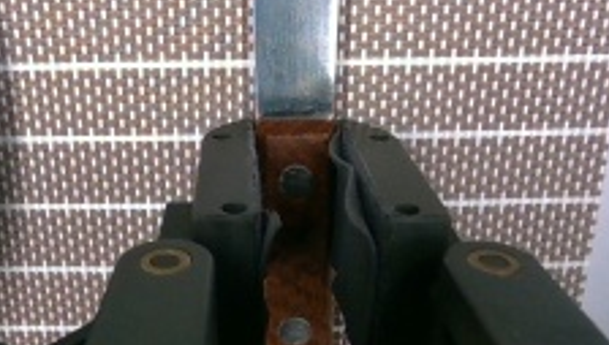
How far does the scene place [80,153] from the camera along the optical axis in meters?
0.103

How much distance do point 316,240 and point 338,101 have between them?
2.3cm

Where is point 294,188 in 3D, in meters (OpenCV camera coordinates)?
(-0.002, 0.003, 0.094)

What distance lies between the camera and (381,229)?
0.074 m

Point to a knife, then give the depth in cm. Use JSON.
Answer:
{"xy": [294, 44], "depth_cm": 9.9}

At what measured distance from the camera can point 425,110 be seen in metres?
0.106

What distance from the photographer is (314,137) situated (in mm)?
92

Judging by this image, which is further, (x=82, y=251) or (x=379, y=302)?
(x=82, y=251)

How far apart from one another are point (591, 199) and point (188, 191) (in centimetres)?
7.4

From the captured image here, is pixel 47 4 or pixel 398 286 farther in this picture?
pixel 47 4

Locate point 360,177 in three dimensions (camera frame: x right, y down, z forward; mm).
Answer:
(8, 1, 84)

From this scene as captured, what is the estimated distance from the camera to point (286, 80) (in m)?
0.095

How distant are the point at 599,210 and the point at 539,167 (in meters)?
0.015

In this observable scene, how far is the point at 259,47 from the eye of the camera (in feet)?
0.324

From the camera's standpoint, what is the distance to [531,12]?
102 millimetres

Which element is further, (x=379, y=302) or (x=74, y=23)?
(x=74, y=23)

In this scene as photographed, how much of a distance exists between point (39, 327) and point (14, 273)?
13 mm

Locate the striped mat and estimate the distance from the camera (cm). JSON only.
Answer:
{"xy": [496, 31], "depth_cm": 10.2}

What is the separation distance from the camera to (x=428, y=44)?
0.102 m
